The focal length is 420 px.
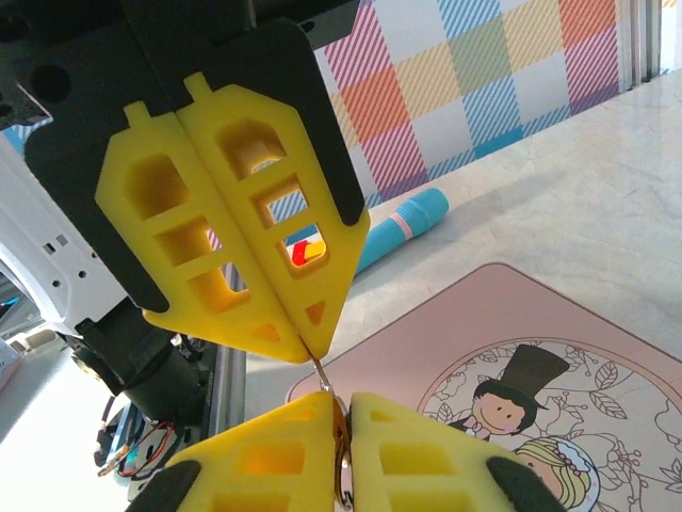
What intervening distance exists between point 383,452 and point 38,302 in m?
0.346

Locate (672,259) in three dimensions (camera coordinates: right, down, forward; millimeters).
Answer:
(278, 2, 342)

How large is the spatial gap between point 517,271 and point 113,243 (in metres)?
0.260

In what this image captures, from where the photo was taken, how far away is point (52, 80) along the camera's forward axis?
0.217ft

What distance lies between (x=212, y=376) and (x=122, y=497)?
0.428 feet

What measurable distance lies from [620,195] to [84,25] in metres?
0.497

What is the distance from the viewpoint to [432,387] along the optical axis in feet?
0.763

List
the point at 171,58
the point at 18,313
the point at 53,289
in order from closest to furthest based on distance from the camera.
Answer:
1. the point at 171,58
2. the point at 53,289
3. the point at 18,313

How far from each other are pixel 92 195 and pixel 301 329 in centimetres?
4.8

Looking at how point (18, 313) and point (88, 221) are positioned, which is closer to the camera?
point (88, 221)

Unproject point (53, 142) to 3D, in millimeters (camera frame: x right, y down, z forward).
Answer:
(-46, -19, 68)

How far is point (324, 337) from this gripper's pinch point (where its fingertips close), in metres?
0.018

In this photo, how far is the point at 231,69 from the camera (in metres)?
0.069

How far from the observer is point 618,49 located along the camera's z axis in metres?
0.664

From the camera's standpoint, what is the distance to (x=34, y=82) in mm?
66

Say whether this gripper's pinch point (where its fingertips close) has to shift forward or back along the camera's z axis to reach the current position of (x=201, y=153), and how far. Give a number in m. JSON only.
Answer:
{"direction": "back", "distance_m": 0.019}

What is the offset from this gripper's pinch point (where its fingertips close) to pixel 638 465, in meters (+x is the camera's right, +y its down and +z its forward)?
(0.118, 0.047, 0.072)

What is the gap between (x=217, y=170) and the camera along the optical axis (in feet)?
0.247

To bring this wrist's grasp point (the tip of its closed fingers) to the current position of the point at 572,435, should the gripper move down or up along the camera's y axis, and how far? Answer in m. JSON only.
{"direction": "down", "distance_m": 0.044}

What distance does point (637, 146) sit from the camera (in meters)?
0.490

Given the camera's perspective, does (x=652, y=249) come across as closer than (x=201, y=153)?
No

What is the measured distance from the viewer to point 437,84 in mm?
641

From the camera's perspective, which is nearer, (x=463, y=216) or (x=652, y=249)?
(x=652, y=249)

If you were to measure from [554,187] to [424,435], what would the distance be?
497 mm

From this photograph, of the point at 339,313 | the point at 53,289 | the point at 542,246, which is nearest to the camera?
the point at 339,313

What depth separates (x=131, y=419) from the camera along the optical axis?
0.443 meters

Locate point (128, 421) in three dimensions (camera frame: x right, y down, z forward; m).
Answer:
(-0.222, 0.176, 0.444)
